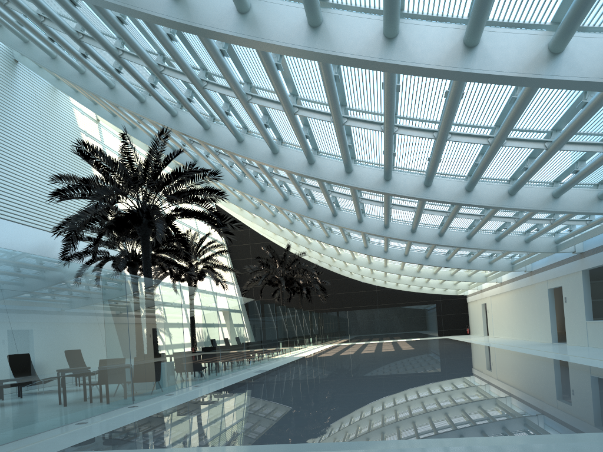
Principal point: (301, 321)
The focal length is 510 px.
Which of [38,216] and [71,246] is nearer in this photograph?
[71,246]

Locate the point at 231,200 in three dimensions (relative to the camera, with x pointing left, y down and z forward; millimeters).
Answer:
(3472, -5999, 25545)

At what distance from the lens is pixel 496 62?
6037 millimetres

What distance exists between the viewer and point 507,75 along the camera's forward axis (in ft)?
19.7

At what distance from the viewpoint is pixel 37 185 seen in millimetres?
19723

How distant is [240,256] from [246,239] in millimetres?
1619

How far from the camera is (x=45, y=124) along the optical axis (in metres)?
21.5

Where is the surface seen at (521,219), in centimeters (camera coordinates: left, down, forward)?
(-616, -285, 1437)

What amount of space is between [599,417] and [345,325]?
118ft

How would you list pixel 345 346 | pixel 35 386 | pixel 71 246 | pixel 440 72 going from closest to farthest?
pixel 440 72
pixel 35 386
pixel 71 246
pixel 345 346

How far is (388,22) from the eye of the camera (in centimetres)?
592

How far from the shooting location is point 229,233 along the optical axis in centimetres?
1340

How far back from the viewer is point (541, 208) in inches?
463

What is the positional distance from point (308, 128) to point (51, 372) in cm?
728

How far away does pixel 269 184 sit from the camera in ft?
62.9

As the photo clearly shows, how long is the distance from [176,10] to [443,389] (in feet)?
24.2

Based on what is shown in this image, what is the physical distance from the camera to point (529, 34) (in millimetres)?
5981

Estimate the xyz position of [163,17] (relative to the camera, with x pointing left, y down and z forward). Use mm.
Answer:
(1795, -3973, 6703)

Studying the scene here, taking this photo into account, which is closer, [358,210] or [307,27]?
[307,27]

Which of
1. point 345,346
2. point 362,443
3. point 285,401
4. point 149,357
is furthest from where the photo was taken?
point 345,346

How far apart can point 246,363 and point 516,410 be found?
12.9 meters

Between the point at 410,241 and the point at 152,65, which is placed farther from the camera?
the point at 410,241

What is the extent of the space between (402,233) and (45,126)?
15.6 meters
